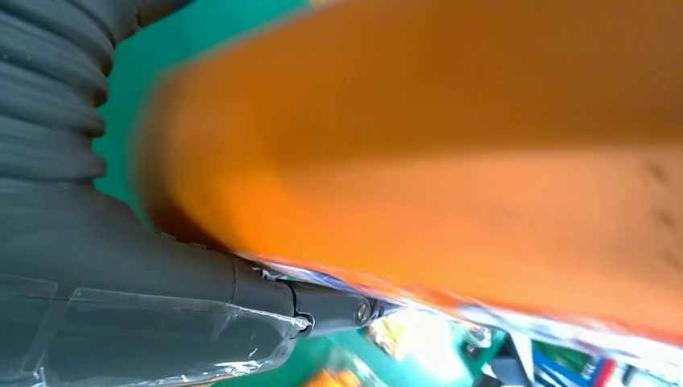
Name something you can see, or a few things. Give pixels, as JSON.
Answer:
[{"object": "bottle", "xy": [450, 160]}]

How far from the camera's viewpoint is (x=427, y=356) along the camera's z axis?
531 millimetres

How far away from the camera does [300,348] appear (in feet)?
1.126
